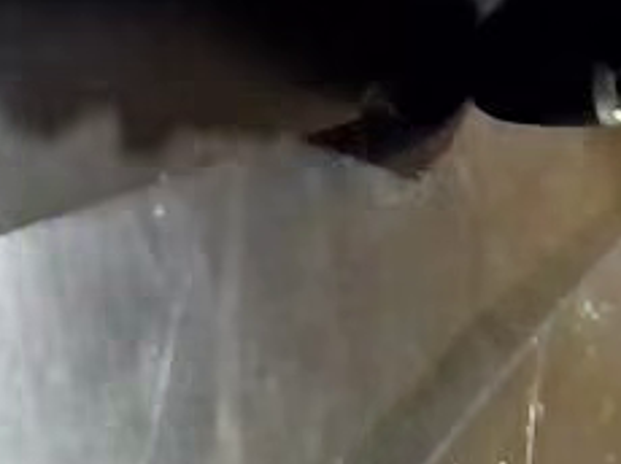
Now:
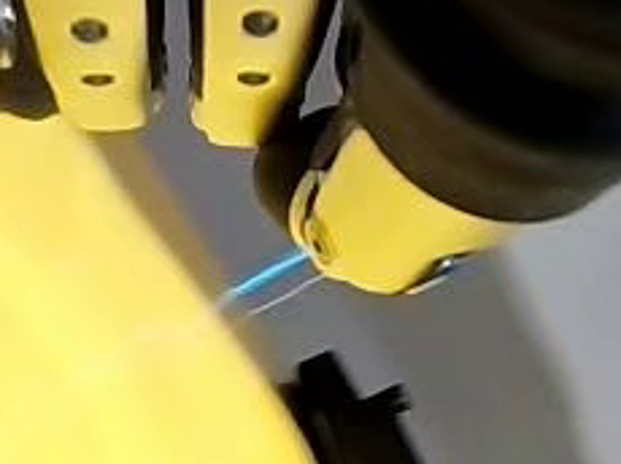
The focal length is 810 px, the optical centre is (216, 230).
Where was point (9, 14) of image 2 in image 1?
moved
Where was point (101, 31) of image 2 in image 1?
moved
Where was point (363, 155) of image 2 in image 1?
moved
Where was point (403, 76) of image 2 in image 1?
on the gripper
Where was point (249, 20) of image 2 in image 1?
moved
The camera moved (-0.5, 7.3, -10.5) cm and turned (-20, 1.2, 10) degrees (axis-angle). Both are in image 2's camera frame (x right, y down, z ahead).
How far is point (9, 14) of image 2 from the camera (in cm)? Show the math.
Match in image 1: it moved, so can't triangulate
Depth ≈ 8.2 cm
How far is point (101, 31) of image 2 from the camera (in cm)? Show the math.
Match in image 1: it moved, so can't triangulate
Depth ≈ 8.2 cm
